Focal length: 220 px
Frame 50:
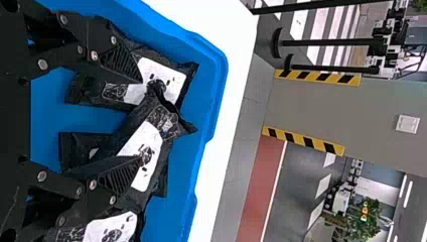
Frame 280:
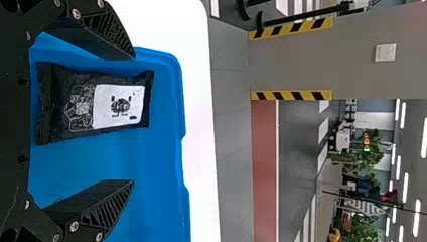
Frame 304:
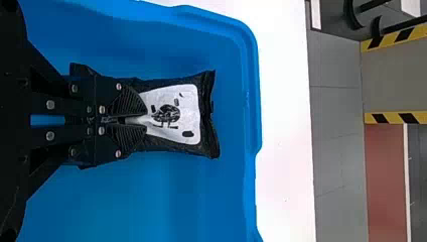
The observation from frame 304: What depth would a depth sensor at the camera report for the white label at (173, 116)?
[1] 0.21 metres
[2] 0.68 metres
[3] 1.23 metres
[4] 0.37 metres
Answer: [1] 0.21 metres
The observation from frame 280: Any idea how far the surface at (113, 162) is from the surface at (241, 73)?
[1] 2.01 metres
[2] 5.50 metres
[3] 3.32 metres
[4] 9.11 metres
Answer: [1] 2.01 metres
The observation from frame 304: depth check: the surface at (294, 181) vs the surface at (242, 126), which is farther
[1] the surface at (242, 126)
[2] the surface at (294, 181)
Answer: [2] the surface at (294, 181)
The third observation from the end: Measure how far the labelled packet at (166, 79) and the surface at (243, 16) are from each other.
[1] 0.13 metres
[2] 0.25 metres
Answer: [2] 0.25 metres
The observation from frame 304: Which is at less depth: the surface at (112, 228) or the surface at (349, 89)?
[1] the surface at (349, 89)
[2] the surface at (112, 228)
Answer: [2] the surface at (112, 228)
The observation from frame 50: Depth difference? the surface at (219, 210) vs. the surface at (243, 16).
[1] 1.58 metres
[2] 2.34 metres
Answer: [1] 1.58 metres
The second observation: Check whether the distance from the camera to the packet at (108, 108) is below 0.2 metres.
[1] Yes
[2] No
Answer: [2] No
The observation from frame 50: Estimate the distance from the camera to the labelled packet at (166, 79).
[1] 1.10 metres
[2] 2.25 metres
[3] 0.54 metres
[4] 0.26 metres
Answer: [4] 0.26 metres
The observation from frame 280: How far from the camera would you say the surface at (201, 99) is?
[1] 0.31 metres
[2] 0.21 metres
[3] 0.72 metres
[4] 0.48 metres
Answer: [4] 0.48 metres
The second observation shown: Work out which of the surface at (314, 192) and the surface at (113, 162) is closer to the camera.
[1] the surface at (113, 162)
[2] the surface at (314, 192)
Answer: [1] the surface at (113, 162)
